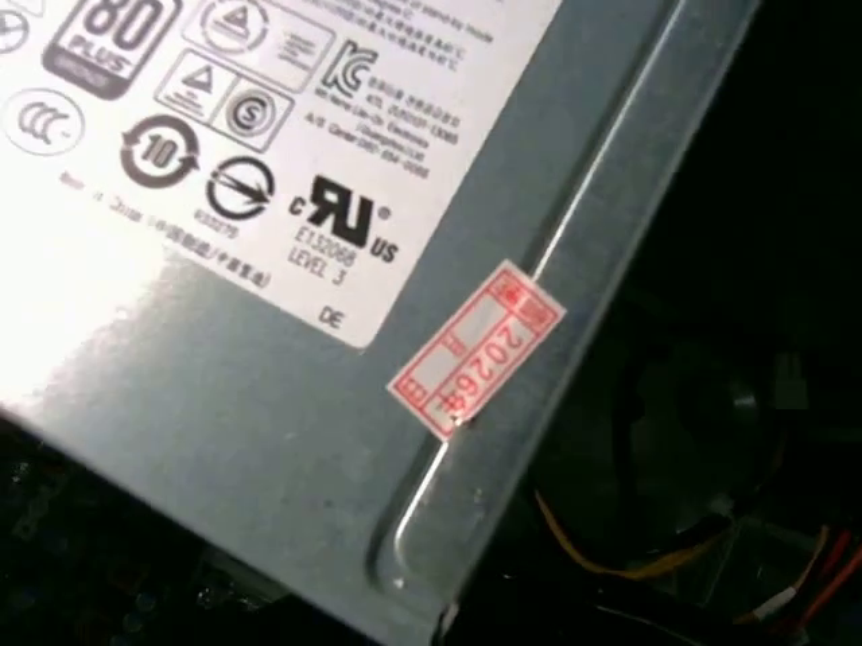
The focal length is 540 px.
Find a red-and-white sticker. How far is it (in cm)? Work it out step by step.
Pixel: (476, 351)
Edge pixels: (417, 415), (536, 287)
Size in the image = √((536 - 417)² + (415 - 287)²) = 175 px
Real size ≈ 1.5 cm
Depth = focal length × real size / size in the image = 540 × 1.5 / 175 = 4.6 cm
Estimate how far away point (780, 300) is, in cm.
15.9
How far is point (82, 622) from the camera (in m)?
0.17
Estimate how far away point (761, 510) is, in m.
0.18
